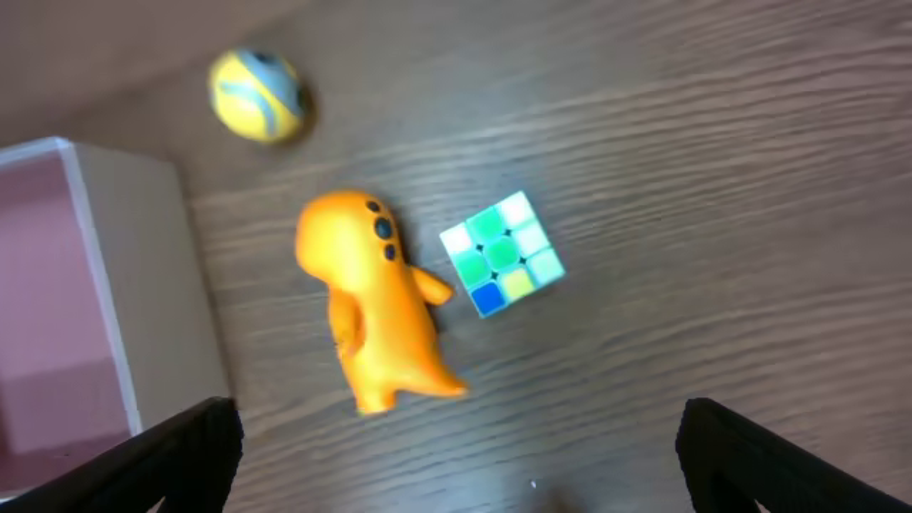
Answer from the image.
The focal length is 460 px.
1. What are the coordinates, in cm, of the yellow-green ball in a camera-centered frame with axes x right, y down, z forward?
(-12.0, -10.1, 27.8)
